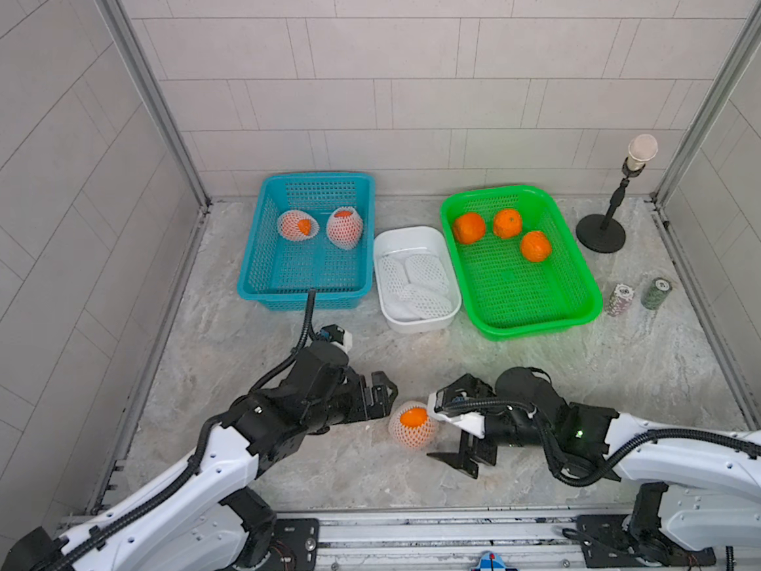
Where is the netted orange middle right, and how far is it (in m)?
(507, 223), 1.096 m
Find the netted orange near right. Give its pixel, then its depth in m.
(469, 227), 1.081 m
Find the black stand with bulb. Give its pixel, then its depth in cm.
(604, 233), 113.4 cm
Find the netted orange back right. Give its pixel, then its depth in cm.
(344, 225), 106.5 cm
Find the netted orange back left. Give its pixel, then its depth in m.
(297, 221), 1.076 m
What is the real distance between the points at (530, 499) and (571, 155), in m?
0.760
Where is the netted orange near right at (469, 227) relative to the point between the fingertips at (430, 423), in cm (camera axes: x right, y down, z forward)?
9.8, -31.7, 31.5
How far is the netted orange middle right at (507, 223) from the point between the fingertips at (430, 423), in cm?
50.1
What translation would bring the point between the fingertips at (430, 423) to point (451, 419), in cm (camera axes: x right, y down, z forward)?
2.4, -4.5, -9.9
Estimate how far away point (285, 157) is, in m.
1.165
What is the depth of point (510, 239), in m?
1.125
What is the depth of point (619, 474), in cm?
56.9
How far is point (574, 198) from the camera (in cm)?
122.9
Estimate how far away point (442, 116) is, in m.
1.085
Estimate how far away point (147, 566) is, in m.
0.509
